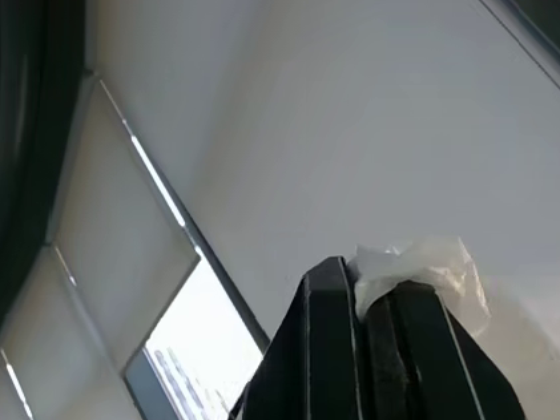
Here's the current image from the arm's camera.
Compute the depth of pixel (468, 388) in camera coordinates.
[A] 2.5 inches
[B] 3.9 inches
[A] 2.5 inches
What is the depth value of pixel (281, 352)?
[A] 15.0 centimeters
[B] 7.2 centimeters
[B] 7.2 centimeters
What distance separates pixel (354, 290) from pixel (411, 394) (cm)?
2.0 centimeters
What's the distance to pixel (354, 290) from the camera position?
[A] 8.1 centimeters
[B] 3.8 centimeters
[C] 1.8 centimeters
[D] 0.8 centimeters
[A] 8.1 centimeters
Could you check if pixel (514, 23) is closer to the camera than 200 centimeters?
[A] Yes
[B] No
[A] Yes
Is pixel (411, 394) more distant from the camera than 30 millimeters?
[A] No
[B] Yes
[B] Yes
